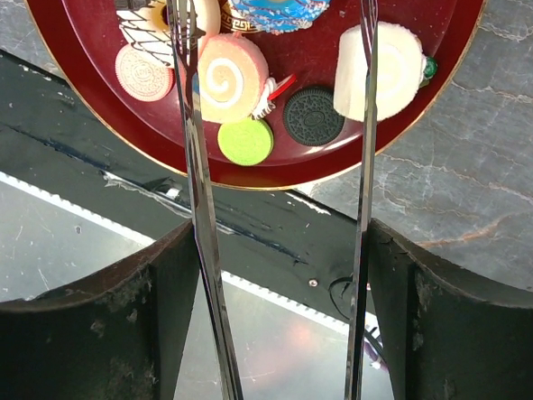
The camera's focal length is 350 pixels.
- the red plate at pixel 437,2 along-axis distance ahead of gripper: 6 in.
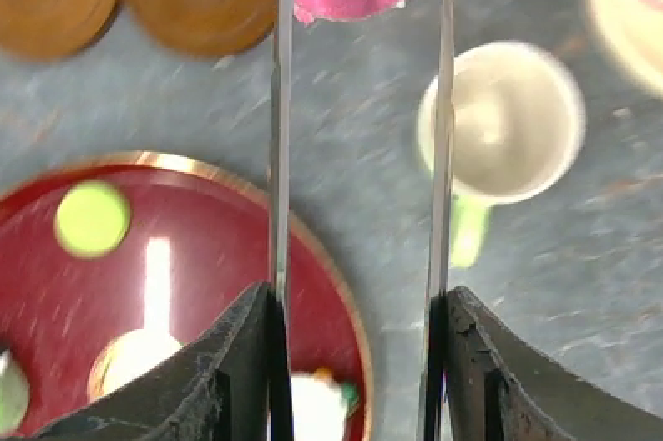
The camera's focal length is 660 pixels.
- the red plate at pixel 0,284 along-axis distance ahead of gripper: 6 in.
